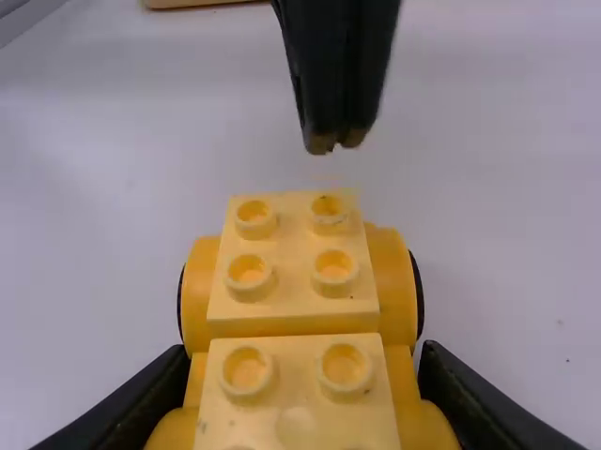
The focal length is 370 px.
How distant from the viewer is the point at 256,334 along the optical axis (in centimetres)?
7.0

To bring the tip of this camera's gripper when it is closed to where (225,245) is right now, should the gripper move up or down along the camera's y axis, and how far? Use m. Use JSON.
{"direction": "up", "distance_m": 0.031}

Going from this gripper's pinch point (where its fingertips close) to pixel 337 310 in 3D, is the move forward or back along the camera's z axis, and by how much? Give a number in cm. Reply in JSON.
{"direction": "back", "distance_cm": 2.6}

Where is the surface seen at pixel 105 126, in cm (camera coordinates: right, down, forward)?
(-11.0, -5.8, 20.4)

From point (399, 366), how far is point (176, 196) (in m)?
0.119

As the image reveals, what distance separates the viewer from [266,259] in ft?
0.244

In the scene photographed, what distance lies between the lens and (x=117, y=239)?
0.472 ft

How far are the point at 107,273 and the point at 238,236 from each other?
76mm

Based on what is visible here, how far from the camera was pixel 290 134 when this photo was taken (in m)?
0.185

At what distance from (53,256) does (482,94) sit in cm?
21.8

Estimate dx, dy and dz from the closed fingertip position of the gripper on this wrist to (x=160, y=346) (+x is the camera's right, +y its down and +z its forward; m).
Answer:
(-0.044, 0.001, 0.017)

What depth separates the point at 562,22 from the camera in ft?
0.835

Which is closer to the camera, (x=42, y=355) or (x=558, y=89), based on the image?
(x=42, y=355)

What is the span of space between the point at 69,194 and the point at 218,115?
0.276ft

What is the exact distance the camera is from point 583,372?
97 millimetres

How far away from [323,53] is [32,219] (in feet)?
0.519

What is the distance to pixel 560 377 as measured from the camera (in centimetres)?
9.7

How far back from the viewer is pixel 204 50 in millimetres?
269

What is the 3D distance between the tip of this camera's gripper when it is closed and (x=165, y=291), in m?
0.058

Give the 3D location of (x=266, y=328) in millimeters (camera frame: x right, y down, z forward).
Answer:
(-7, 19, 69)

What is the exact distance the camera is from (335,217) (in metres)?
0.082

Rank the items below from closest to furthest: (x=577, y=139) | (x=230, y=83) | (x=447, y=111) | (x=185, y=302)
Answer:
1. (x=185, y=302)
2. (x=577, y=139)
3. (x=447, y=111)
4. (x=230, y=83)

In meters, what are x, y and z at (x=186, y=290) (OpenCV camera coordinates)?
(-0.026, 0.014, 0.084)

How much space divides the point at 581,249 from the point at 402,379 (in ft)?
0.304

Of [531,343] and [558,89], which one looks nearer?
[531,343]

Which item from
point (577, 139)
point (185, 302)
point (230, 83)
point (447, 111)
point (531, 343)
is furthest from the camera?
point (230, 83)

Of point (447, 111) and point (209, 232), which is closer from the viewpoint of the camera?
point (209, 232)
